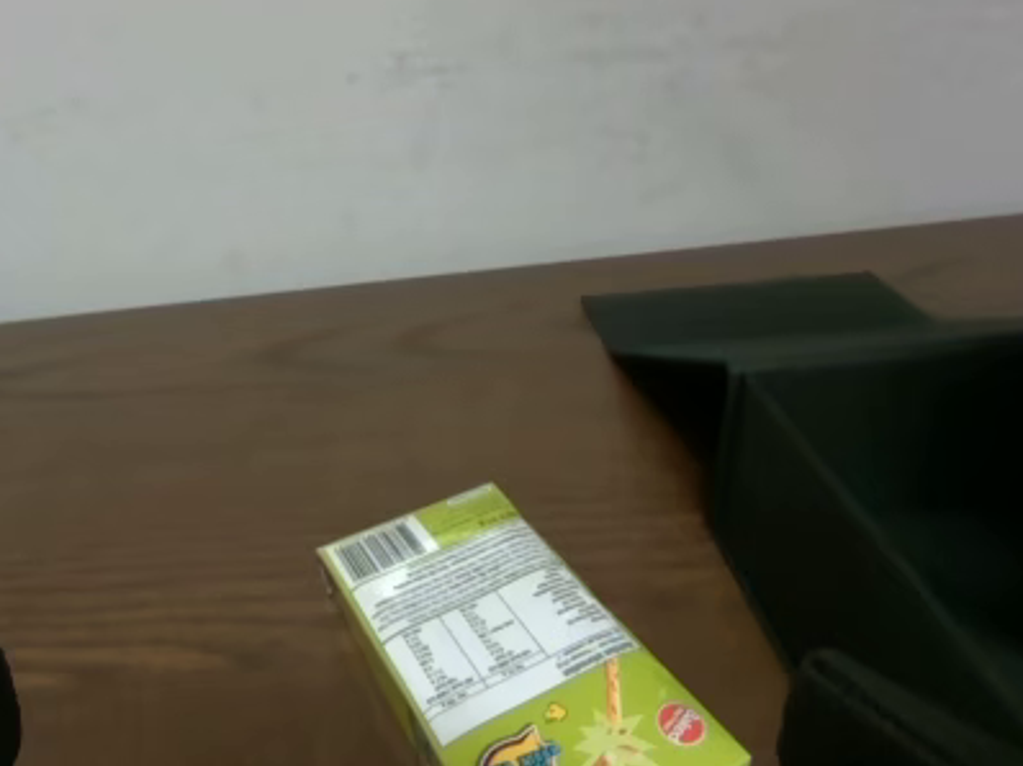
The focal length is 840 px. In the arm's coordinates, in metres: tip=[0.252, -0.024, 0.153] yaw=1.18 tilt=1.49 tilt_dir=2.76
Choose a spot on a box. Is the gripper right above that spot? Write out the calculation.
Box: pixel (582, 764)
Going straight down, the gripper lands: below the image
Gap right in the image ≈ 0.045 m
Gap up in the image ≈ 0.088 m
Image right, in the arm's axes = (cos(yaw), sin(yaw)) = (cos(1.18), sin(1.18)) = (0.381, 0.925)
Image up, in the arm's axes = (-sin(yaw), cos(yaw)) = (-0.925, 0.381)
Move = gap right × image right + gap up × image up = 0.045 × (0.381, 0.925) + 0.088 × (-0.925, 0.381) = (-0.064, 0.075) m
New position = tip + move = (0.252, -0.024) + (-0.064, 0.075) = (0.188, 0.051) m
Distance to move = √((-0.064)² + 0.075²) = 0.099 m
Lined up (within 0.02 m)? 0.099 ≥ 0.02, so no
